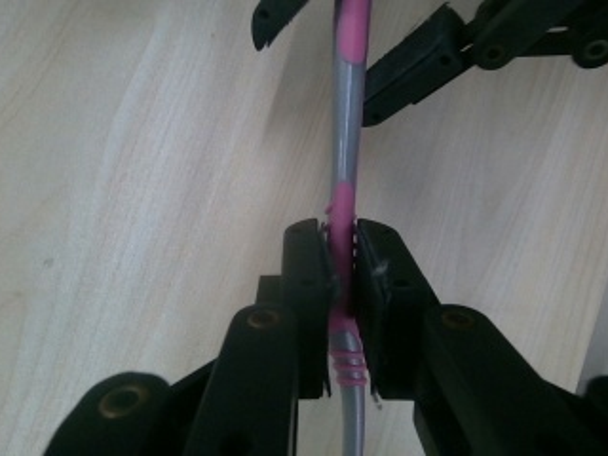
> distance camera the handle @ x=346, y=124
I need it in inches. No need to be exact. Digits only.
4
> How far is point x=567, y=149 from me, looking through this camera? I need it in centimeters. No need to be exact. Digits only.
20
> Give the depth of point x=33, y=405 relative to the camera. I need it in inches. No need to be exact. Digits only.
6
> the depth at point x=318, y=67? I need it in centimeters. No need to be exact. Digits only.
17
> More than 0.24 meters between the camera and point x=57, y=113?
No.
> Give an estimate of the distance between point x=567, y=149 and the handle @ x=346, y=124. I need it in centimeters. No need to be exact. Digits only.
16
